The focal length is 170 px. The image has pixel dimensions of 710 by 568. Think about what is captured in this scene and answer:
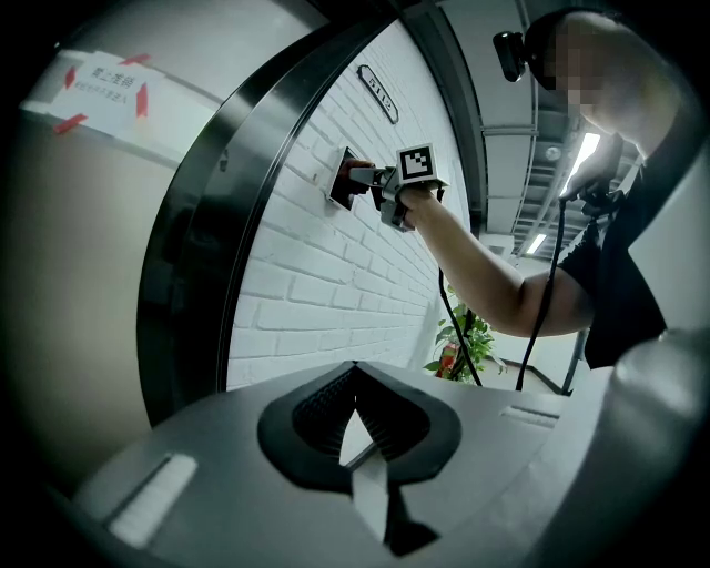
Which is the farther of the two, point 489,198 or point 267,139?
point 489,198

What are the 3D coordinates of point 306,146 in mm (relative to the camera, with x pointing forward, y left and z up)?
(295, 105, 292)

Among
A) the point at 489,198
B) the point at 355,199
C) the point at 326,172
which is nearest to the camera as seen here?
the point at 326,172

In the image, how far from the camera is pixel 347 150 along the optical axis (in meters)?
0.351

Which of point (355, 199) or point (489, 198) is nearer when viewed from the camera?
point (355, 199)

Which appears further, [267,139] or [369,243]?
[369,243]

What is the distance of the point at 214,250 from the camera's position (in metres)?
0.188

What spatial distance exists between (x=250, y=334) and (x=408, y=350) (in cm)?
100.9

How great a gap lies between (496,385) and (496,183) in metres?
4.043

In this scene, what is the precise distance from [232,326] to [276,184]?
0.267 meters

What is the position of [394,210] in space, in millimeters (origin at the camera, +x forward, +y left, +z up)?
(303, -74, 139)

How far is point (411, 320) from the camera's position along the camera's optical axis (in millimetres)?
958

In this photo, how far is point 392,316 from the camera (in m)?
0.746

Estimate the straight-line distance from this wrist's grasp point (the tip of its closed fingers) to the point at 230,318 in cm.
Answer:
24.6

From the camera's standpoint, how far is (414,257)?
83.5 centimetres

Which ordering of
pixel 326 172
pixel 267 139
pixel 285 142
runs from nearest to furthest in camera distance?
pixel 267 139, pixel 285 142, pixel 326 172

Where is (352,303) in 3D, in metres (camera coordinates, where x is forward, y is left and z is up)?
(0.505, 0.011, -0.064)

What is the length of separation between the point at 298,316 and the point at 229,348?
160 mm

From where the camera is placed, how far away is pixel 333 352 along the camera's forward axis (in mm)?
476

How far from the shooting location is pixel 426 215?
27.3 centimetres

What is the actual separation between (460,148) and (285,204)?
2.801m

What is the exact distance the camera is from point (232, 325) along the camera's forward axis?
0.243 m

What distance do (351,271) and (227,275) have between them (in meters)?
0.319

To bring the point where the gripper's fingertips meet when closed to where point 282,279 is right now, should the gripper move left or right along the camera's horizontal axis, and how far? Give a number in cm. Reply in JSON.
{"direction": "left", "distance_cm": 15.5}

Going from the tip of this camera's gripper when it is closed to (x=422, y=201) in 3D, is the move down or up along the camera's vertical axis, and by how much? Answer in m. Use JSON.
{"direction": "up", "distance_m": 0.198}

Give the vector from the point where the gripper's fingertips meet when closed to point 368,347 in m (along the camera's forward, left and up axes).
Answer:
(0.526, -0.044, -0.206)

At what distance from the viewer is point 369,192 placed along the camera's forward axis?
0.480 m
